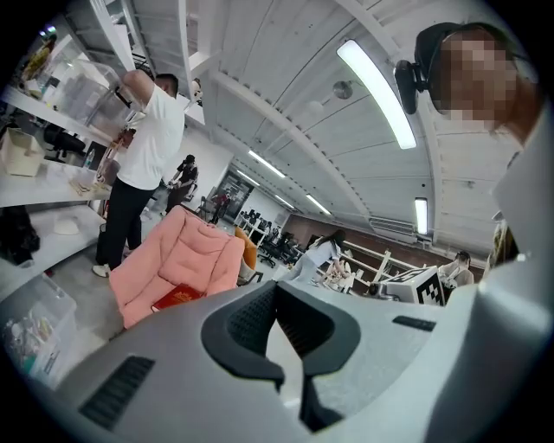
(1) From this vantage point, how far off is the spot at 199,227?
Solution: approximately 92.4 cm
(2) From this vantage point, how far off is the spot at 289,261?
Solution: approximately 466.6 cm
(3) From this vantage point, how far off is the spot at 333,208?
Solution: approximately 471.9 cm
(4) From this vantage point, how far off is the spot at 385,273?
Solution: approximately 263.9 cm
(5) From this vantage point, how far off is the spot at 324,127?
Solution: approximately 186.2 cm
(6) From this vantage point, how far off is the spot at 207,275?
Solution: approximately 84.4 cm
